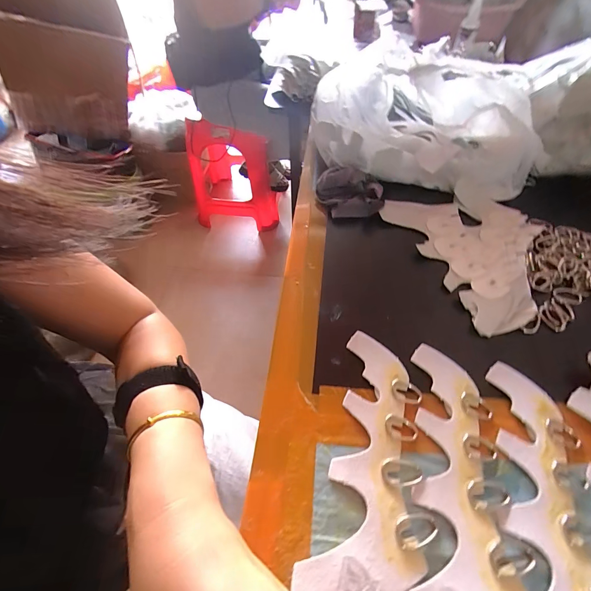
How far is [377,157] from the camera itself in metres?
0.456

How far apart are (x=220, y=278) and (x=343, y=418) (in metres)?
1.180

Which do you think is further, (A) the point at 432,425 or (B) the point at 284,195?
(B) the point at 284,195

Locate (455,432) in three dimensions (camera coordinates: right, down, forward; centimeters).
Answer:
(13.7, 11.8, 26.9)

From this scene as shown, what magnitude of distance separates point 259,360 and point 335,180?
901mm

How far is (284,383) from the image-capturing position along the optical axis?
0.994 feet

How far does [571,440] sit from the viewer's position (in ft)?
0.865

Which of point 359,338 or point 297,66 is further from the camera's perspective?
point 297,66

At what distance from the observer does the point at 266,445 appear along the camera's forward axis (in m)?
0.270

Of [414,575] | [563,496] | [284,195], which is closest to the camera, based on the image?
[414,575]

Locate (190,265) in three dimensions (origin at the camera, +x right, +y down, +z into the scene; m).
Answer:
(-0.474, -0.135, 1.415)

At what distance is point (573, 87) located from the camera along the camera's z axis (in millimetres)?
426

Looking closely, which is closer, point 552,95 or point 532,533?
point 532,533

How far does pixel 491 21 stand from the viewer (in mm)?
772

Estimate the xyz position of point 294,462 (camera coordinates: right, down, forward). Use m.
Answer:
(-0.001, 0.139, 0.261)

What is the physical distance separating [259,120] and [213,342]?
0.838 meters

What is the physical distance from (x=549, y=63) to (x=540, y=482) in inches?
23.08

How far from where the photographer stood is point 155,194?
1.607 meters

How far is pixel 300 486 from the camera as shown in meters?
0.250

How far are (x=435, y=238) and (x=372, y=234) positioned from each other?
81 mm

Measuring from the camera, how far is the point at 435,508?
0.238 metres

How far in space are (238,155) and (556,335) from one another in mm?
1554

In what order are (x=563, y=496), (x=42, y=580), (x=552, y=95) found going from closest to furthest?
(x=563, y=496) < (x=42, y=580) < (x=552, y=95)
